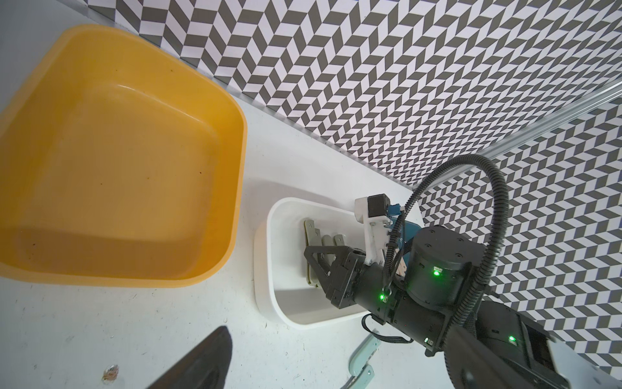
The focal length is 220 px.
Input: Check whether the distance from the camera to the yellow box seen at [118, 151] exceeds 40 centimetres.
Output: No.
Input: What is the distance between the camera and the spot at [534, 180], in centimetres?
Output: Around 66.2 centimetres.
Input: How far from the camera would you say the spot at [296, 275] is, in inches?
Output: Around 14.2 inches.
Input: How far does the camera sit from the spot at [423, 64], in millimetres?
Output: Around 446 millimetres.
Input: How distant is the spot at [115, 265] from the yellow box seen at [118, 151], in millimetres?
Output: Around 119 millimetres.
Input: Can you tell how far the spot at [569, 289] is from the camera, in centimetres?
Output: Around 57.4 centimetres.
